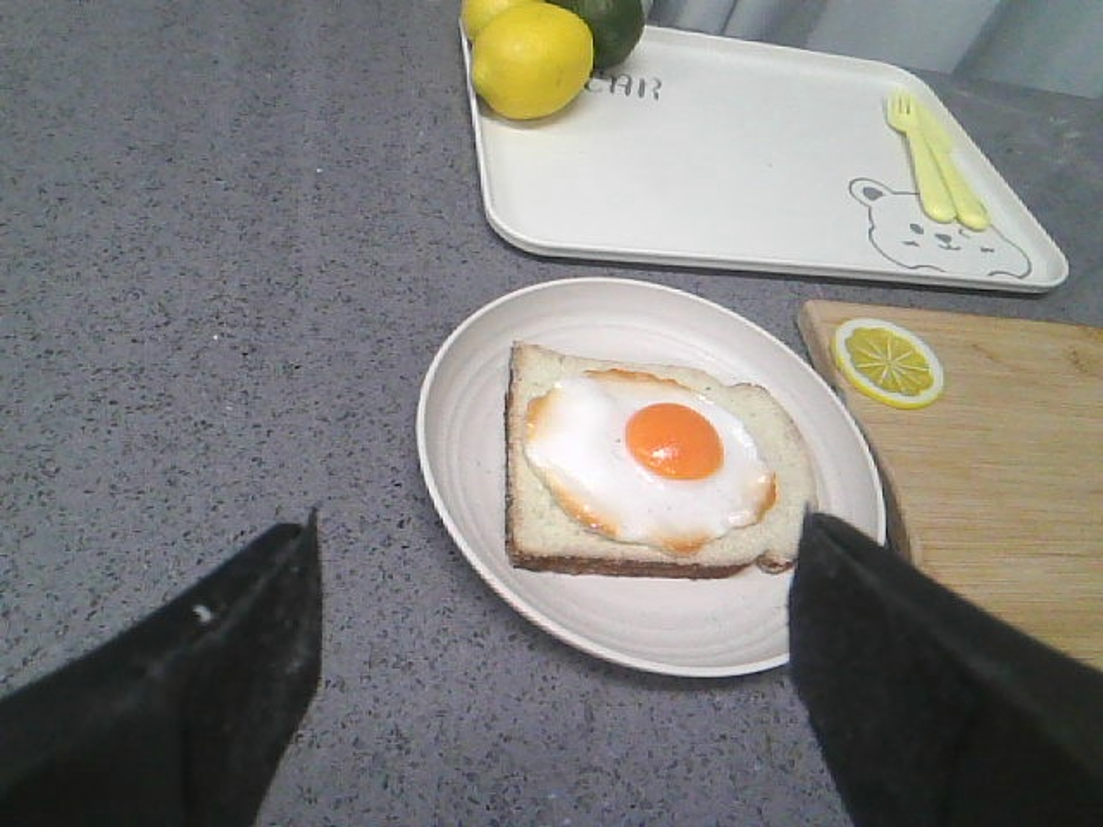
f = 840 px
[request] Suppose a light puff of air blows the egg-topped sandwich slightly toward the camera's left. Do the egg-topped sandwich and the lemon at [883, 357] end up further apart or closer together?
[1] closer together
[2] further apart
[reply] 2
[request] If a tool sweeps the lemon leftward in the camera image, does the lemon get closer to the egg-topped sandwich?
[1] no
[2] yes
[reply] 2
